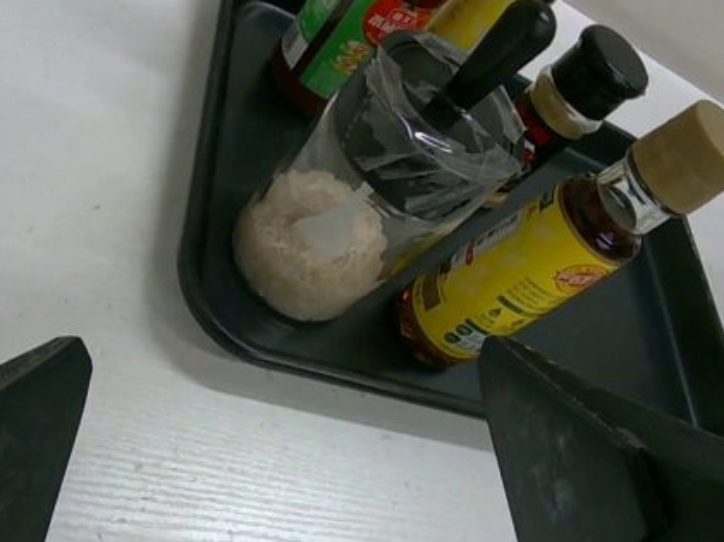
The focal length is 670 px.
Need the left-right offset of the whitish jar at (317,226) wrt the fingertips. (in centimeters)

1.0 cm right.

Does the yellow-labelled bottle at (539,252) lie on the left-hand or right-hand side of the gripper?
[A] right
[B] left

A

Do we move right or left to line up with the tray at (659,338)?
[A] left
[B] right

B

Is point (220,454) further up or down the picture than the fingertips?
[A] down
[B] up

A

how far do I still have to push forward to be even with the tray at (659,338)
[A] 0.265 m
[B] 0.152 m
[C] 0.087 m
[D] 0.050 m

B

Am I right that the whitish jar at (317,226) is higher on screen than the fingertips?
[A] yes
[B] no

A

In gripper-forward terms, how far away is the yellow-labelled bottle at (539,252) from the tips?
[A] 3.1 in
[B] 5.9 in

A

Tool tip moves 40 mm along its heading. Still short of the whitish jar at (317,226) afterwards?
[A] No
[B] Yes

B

